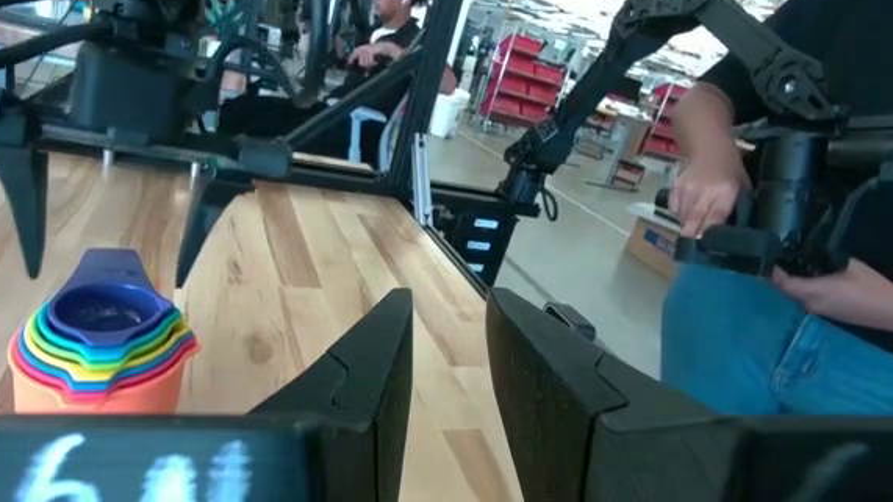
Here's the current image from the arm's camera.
What is the current distance between the fingertips and the orange cup near column 149, row 398?

0.220 meters

